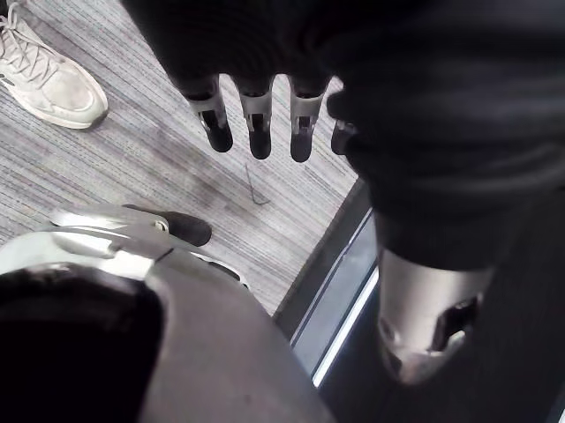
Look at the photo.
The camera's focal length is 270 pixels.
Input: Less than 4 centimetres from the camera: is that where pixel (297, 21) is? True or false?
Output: false
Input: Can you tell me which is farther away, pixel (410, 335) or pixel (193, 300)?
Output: pixel (193, 300)
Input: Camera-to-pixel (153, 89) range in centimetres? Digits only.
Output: 51
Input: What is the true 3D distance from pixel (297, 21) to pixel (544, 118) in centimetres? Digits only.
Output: 5
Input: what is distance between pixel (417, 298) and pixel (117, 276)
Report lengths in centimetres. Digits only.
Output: 13
